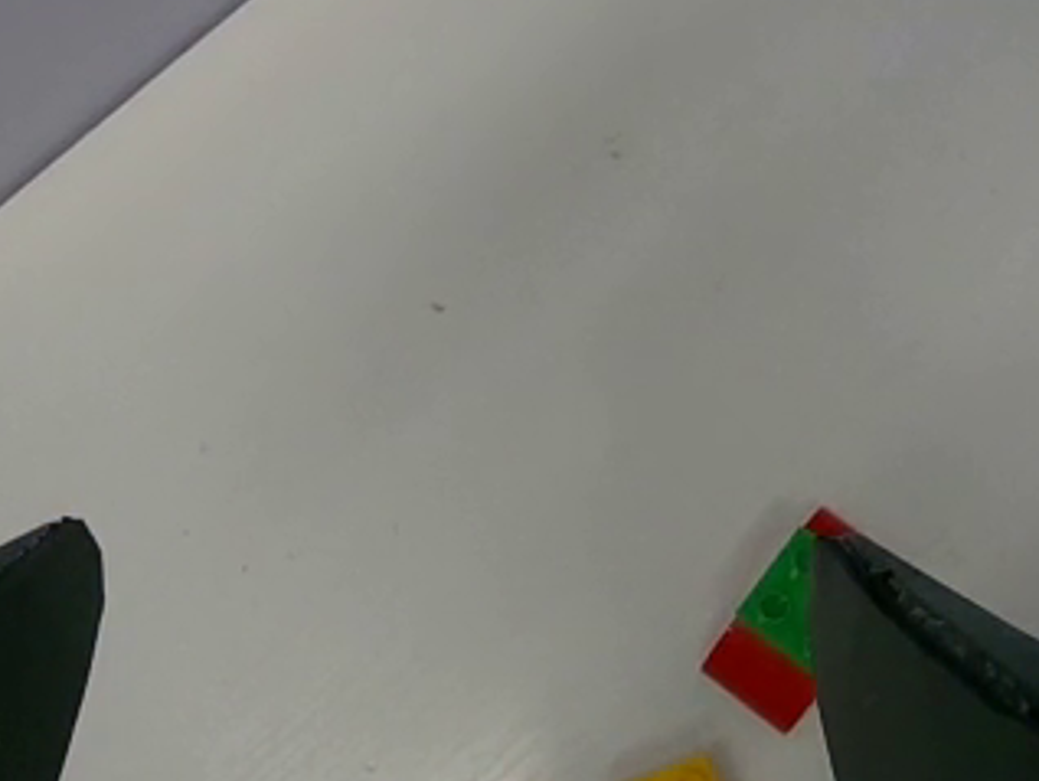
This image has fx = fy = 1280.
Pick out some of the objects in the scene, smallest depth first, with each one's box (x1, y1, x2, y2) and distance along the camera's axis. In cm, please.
- green toy brick: [735, 529, 817, 673]; 35.3 cm
- red toy brick: [702, 624, 817, 732]; 37.4 cm

